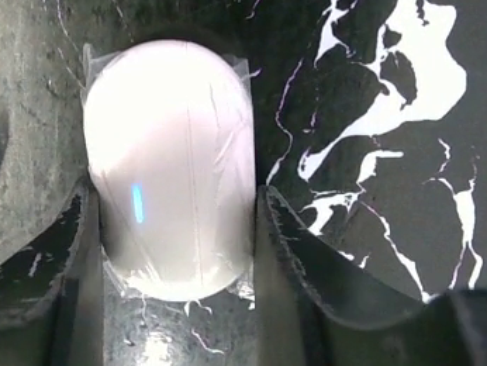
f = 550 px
longest extent of the charging case: 6 centimeters.
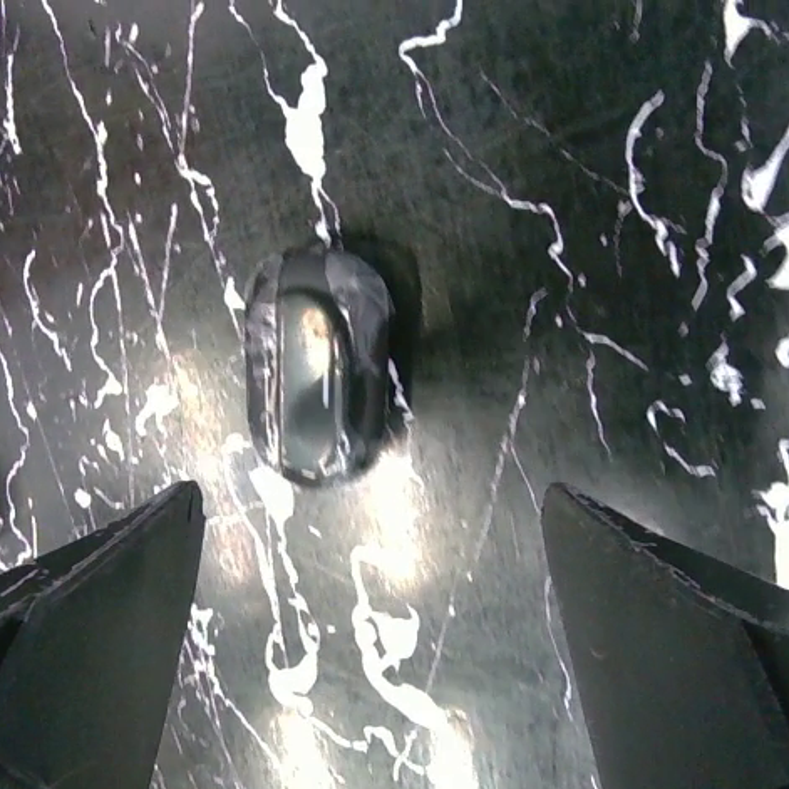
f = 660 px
longest extent of the black oval charging case: 6 centimeters.
